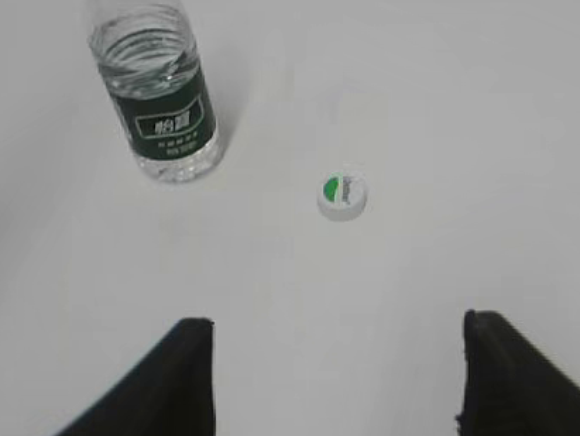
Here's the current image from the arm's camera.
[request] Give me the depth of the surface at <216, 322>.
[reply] ~0.409 metres
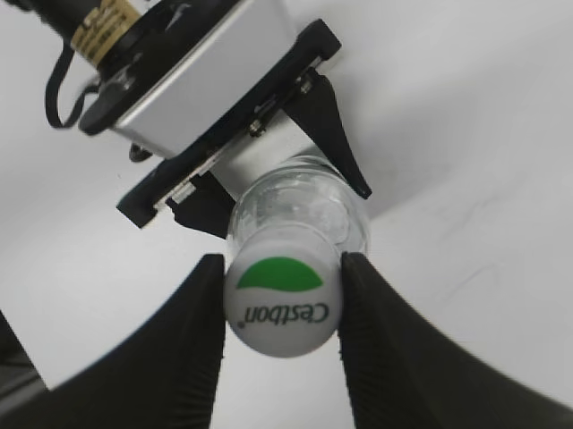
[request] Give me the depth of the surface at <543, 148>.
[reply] ~0.267 metres
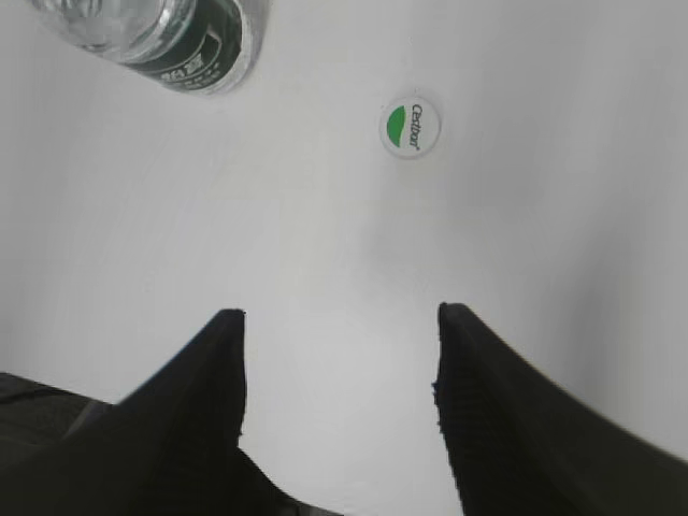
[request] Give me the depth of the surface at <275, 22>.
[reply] ~0.294 metres
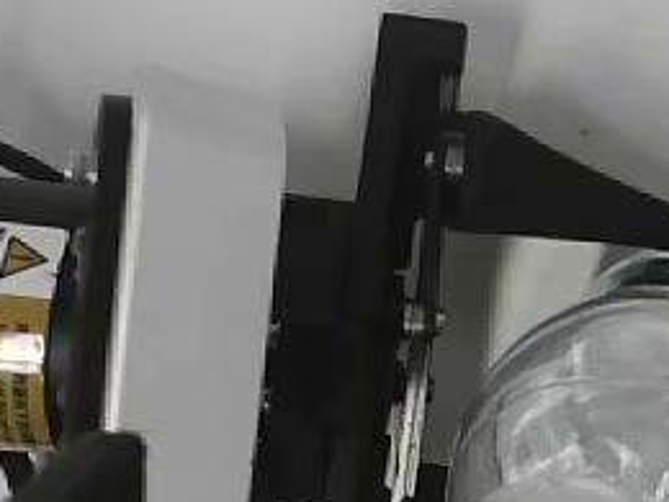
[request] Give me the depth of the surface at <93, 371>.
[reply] ~0.189 metres
